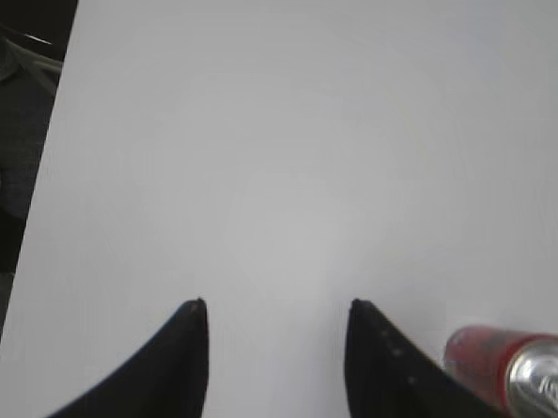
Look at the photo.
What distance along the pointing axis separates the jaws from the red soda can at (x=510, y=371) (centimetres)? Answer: 9.8
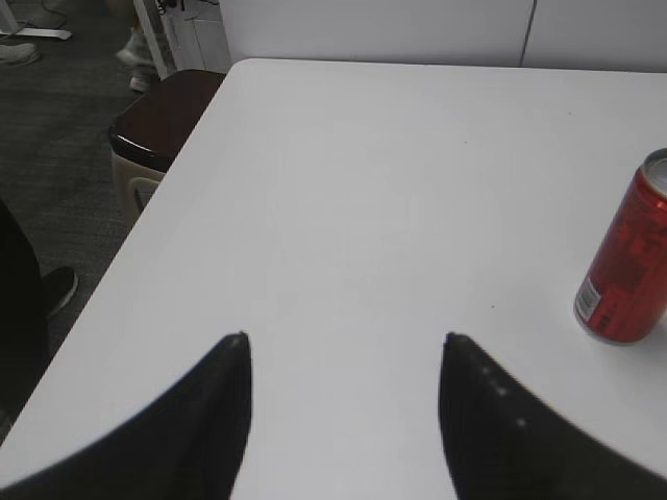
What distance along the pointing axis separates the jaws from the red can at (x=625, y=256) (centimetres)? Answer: 19.1
